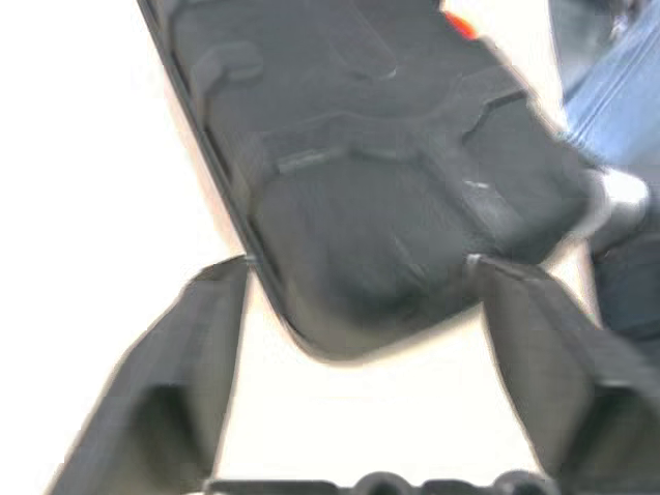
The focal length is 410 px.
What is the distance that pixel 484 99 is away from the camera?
167 millimetres

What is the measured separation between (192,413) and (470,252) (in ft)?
0.293

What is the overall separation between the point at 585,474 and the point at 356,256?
0.072 metres

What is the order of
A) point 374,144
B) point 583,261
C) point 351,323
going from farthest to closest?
point 583,261
point 374,144
point 351,323

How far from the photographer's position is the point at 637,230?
381 millimetres

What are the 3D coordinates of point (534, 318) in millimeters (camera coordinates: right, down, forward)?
(37, 13, 74)

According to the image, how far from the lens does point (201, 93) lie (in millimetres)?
166

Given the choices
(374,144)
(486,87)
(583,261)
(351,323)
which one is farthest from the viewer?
(583,261)

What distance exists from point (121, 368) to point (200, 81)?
0.448ft

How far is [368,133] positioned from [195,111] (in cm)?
7.8

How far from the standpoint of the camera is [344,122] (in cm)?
14.6

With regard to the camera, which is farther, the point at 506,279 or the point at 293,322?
the point at 293,322

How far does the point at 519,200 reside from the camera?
0.138 m

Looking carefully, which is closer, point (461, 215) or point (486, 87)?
point (461, 215)

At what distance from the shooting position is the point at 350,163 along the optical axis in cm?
13.7

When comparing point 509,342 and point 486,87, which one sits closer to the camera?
point 509,342

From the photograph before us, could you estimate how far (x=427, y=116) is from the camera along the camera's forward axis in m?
0.153

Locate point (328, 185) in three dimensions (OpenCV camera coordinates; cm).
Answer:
(0.0, -2.0, 13.2)

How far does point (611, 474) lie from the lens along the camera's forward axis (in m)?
0.064

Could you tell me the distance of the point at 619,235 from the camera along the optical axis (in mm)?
383

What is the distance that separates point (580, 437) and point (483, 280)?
4.2cm

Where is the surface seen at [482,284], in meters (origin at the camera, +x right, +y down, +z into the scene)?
(0.038, 0.009, 0.102)

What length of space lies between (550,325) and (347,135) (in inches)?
3.79
